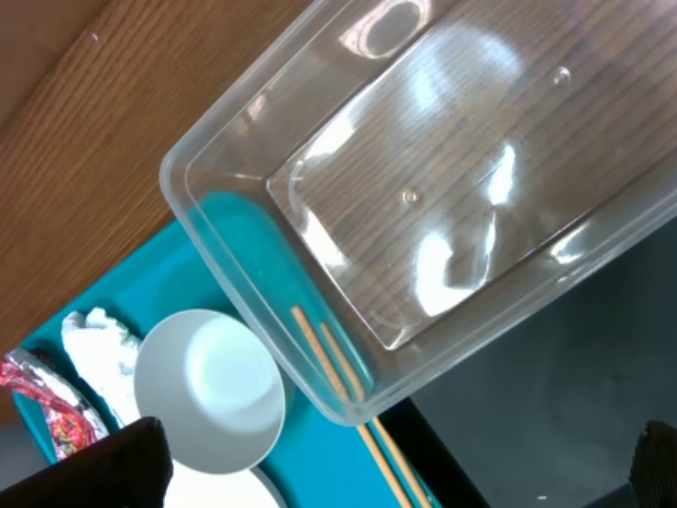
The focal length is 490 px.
Input: Sweeping right in the camera image, does the gripper travel toward or away from the crinkled red snack wrapper?
Output: away from
Input: Which way should the camera pan to bring the white bowl located at [208, 381] to the middle of the frame: right or left?
Output: left
